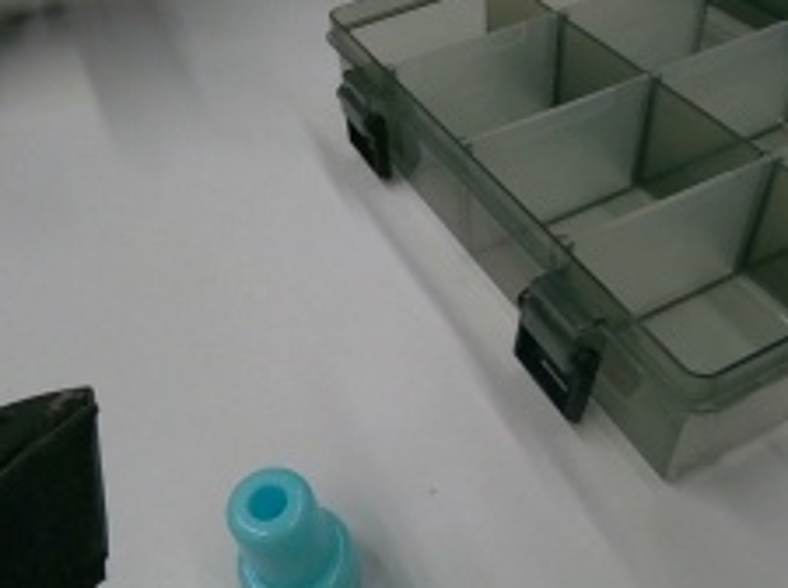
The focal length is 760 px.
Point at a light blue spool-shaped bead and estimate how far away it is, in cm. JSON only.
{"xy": [299, 558], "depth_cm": 15.3}
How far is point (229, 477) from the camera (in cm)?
19.8
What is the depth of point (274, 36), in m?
0.347
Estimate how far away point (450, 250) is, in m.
0.243
